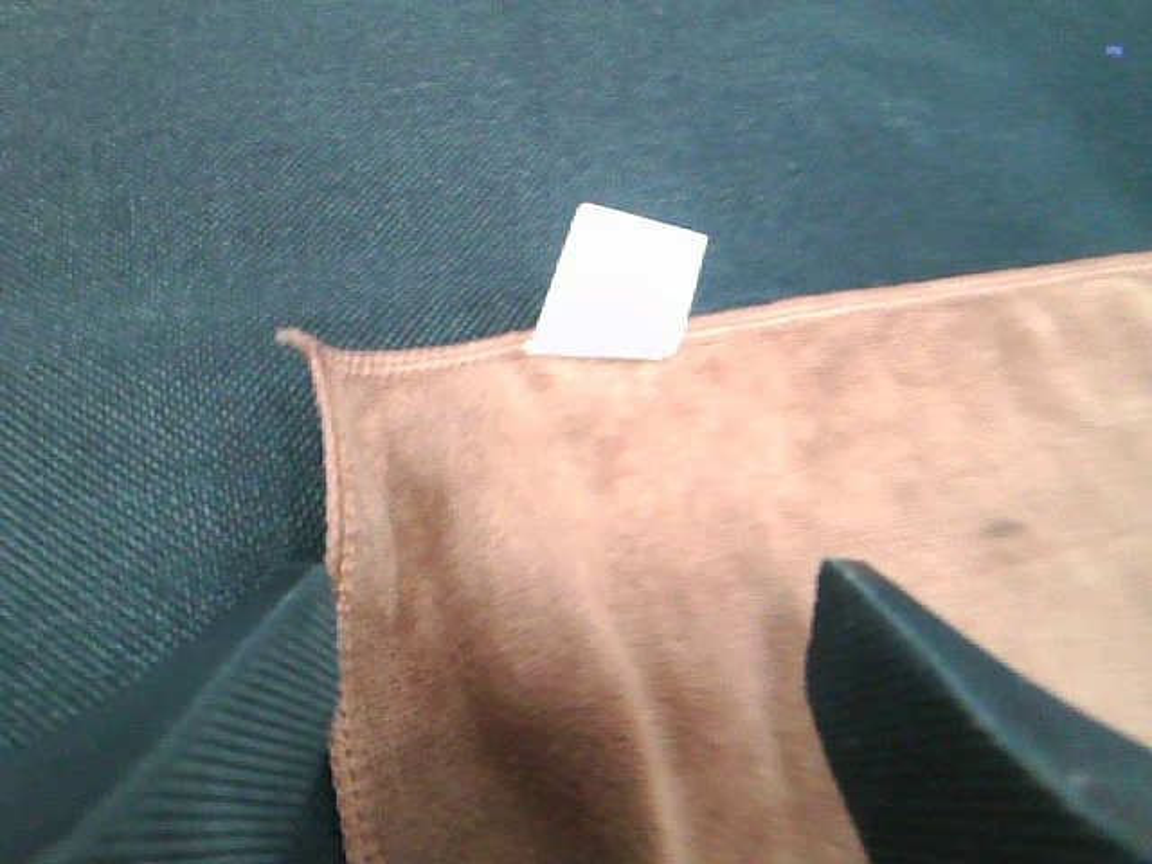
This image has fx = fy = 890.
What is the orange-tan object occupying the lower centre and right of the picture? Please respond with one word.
Cloth

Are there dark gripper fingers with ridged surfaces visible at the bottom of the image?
Yes, two dark ridged gripper fingers are visible there.

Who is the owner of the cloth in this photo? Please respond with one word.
Unknown

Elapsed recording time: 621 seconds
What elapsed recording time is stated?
The stated elapsed recording time is 621 seconds.

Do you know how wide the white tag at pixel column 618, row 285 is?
3 centimetres

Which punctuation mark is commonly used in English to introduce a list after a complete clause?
The colon

